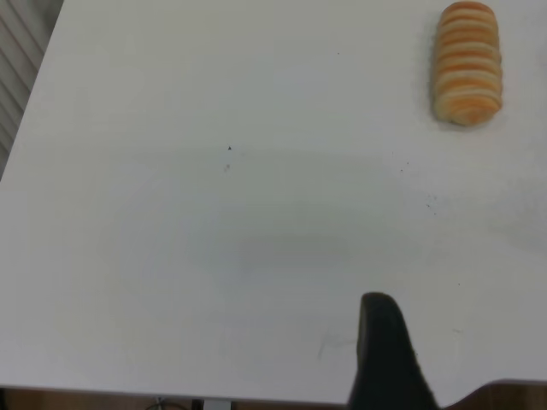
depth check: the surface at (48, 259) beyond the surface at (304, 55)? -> No.
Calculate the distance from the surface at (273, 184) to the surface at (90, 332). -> 204 mm.
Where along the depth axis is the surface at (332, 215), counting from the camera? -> 477 mm.
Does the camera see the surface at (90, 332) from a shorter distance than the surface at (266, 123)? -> Yes.
